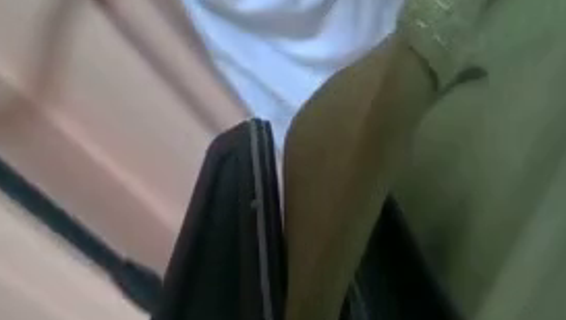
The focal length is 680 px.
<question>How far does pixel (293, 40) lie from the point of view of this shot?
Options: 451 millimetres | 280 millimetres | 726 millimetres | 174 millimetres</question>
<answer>726 millimetres</answer>
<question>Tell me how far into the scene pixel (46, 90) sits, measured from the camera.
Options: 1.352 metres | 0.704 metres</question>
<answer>0.704 metres</answer>
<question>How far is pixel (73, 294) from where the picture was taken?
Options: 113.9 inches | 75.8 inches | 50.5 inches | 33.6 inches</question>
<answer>33.6 inches</answer>
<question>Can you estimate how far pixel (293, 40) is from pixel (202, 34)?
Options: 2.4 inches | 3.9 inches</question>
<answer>3.9 inches</answer>
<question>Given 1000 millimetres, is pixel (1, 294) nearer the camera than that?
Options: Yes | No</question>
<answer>Yes</answer>
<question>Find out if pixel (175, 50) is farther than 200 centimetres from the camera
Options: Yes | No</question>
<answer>No</answer>
